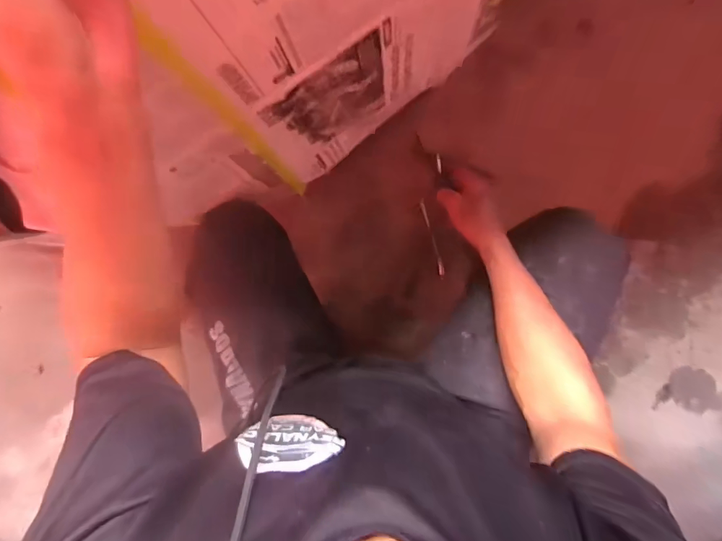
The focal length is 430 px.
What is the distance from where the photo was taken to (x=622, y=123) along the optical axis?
1.05 metres

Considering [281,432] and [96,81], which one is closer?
[96,81]

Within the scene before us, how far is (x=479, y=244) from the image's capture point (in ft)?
1.90

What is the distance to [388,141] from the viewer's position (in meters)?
0.95

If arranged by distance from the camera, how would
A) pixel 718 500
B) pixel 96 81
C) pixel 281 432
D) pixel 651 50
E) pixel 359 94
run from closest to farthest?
pixel 96 81
pixel 281 432
pixel 359 94
pixel 718 500
pixel 651 50

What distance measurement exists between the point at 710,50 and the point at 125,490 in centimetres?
121.0

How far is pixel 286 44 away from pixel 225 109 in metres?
0.09

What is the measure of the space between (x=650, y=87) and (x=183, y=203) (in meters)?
1.04

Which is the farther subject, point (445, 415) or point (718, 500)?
point (718, 500)

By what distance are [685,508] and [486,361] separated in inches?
22.86

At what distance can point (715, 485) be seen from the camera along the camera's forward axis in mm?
790

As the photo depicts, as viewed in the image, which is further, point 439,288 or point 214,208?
point 439,288

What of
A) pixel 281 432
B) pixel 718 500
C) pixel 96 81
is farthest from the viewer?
pixel 718 500

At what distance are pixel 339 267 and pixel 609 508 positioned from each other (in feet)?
2.44

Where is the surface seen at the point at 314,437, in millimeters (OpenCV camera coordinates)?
(-37, 130, 329)

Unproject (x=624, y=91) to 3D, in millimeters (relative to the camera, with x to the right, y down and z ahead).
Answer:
(625, -425, 1054)

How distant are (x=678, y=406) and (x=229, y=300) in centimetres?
84.6

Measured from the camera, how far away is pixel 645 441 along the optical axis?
85.8 centimetres

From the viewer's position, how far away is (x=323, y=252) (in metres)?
1.00

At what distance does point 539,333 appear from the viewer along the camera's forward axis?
0.51m

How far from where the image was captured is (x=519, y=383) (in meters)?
0.50

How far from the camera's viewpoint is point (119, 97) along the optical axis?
236 mm

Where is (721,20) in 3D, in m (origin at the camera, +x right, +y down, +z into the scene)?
(0.710, -0.494, 0.885)
